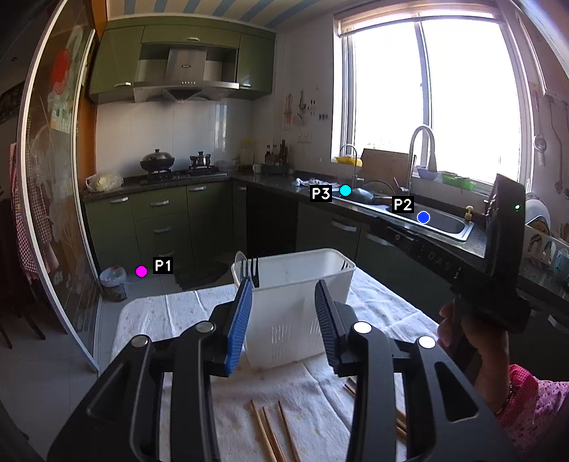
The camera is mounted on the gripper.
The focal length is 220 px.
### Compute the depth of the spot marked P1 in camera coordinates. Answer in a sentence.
The spot marked P1 sits about 5.2 ft away.

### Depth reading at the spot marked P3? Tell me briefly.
Roughly 4.1 ft.

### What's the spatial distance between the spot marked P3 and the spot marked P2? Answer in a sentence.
My estimate is 1.6 ft.

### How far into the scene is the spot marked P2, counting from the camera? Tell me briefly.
Around 3.1 ft.

